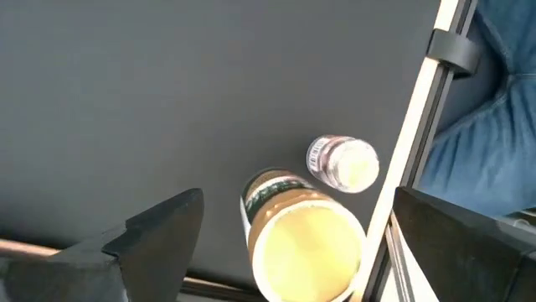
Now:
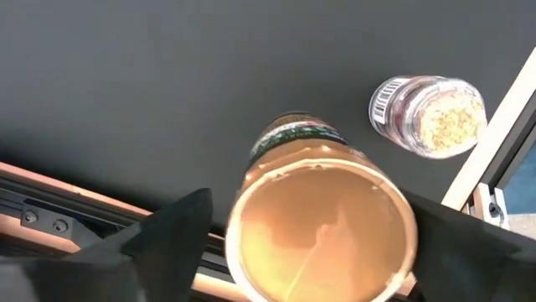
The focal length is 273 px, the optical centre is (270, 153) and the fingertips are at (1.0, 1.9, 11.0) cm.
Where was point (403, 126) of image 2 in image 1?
[328, 172]
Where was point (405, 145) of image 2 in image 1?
[332, 185]
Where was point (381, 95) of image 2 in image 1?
[313, 151]
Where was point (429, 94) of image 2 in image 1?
[341, 150]
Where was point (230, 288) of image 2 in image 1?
out of view
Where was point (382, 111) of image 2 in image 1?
[314, 163]
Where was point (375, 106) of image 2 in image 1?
[310, 159]
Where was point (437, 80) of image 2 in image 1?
[346, 141]
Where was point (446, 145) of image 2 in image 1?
[357, 184]
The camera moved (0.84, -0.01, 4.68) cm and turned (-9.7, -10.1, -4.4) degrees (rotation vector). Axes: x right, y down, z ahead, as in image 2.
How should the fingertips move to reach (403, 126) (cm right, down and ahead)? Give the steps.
In image 1: (328, 172)
Lens distortion: small
With the camera's turn undone = (328, 172) rotated by (9.7, 10.1, 4.4) degrees = (381, 132)
Shift in x = 381 − 403 = -22 px
Pixels from centre = 381 − 270 = 111 px
Depth = (focal length × move right − pixels from centre × move ahead) / shift = (273 × 0.84 − 111 × 4.68) / (-22) = (229.32 − 519.48) / (-22) = -290.16 / (-22) = 13.2 cm
Right of the camera = (x − centre x) × depth / focal length = (403 − 270) × 13.2 / 273 = 6.4 cm
Down from the camera = (y − centre y) × depth / focal length = (126 − 153) × 13.2 / 273 = -1.3 cm
From the fingertips = (right, down, depth) − fingertips = (6.4, -1.3, 13.2) − (1.0, 1.9, 11.0) = (5.4, -3.2, 2.2) cm
If I closed now, would that point be between the fingertips? no
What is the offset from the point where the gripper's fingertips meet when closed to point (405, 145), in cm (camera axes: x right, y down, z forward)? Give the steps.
In image 1: (332, 185)
Lens distortion: small
With the camera's turn undone = (332, 185) rotated by (9.7, 10.1, 4.4) degrees = (384, 146)
Shift in x = 384 − 405 = -21 px
Pixels from centre = 384 − 270 = 114 px
Depth = (focal length × move right − pixels from centre × move ahead) / shift = (273 × 0.84 − 114 × 4.68) / (-21) = (229.32 − 533.52) / (-21) = -304.2 / (-21) = 14.5 cm
Right of the camera = (x − centre x) × depth / focal length = (405 − 270) × 14.5 / 273 = 7.2 cm
Down from the camera = (y − centre y) × depth / focal length = (145 − 153) × 14.5 / 273 = -0.4 cm
From the fingertips = (right, down, depth) − fingertips = (7.2, -0.4, 14.5) − (1.0, 1.9, 11.0) = (6.2, -2.3, 3.5) cm
If I closed now, would that point be between the fingertips? no
